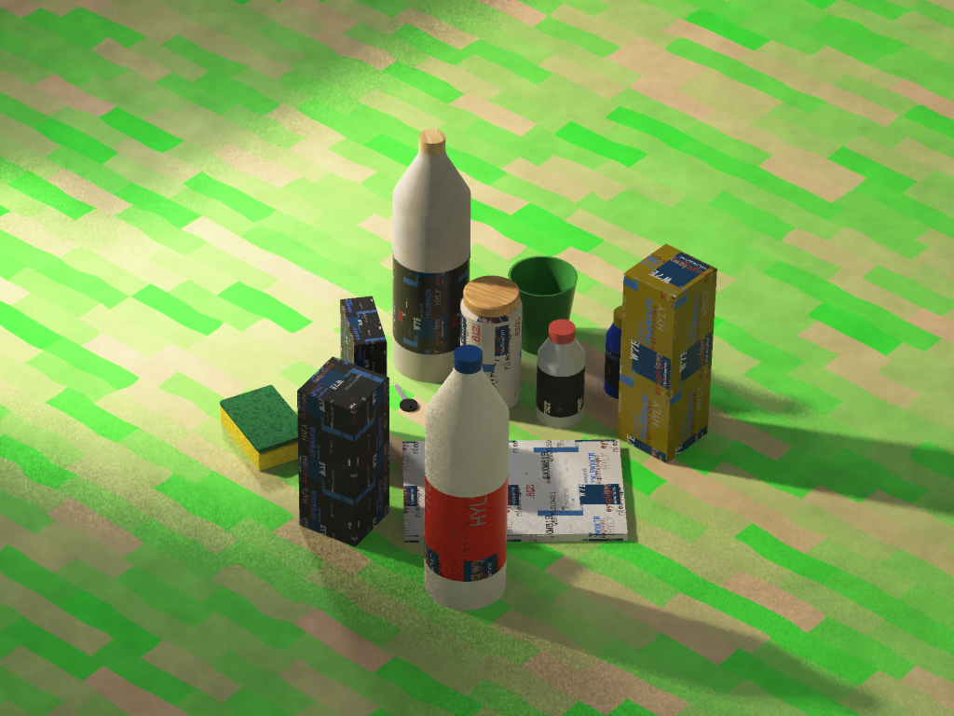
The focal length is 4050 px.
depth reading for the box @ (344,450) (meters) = 4.34
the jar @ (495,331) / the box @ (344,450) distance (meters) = 0.28
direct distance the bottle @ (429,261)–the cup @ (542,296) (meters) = 0.16
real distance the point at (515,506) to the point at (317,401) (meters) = 0.28
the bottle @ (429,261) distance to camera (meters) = 4.55
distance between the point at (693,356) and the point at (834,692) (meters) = 0.45
